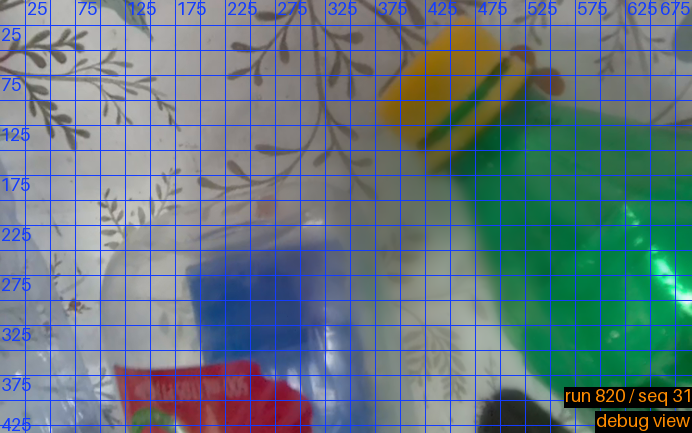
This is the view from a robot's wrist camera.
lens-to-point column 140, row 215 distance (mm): 167
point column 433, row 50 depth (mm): 122
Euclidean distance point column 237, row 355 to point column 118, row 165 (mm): 87
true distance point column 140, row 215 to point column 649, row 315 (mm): 131
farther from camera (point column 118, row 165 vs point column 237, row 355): point column 118, row 165
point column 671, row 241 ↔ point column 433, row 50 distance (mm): 54
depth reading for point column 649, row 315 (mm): 116
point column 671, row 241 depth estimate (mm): 115
